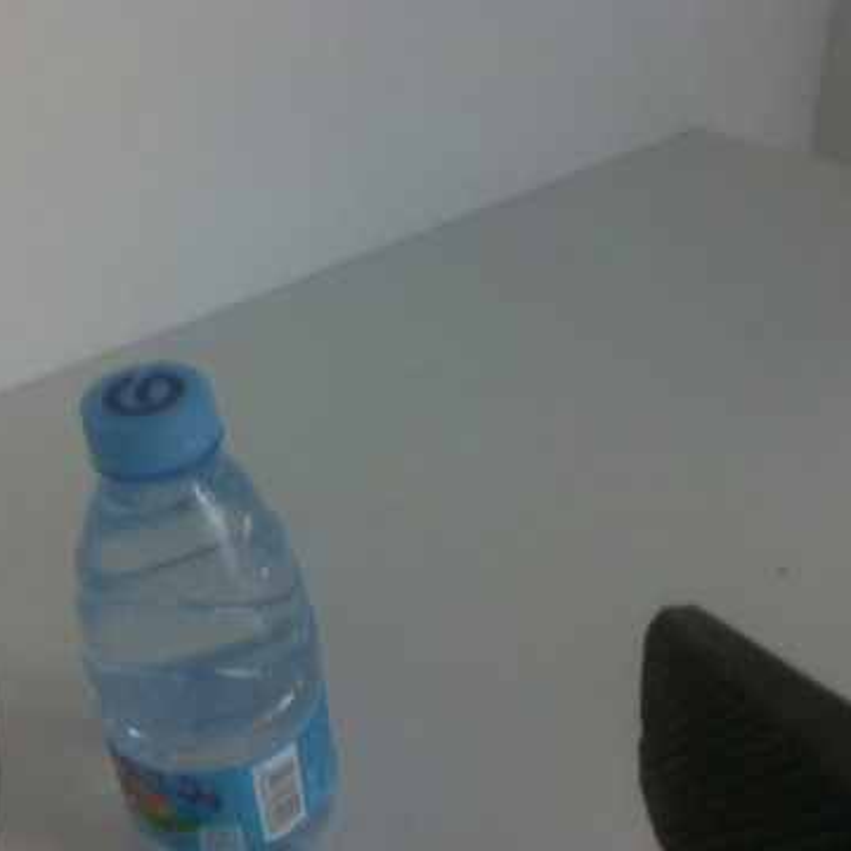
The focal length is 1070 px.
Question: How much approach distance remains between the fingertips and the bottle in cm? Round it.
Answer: around 13 cm

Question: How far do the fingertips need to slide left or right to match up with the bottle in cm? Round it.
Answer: left: 3 cm

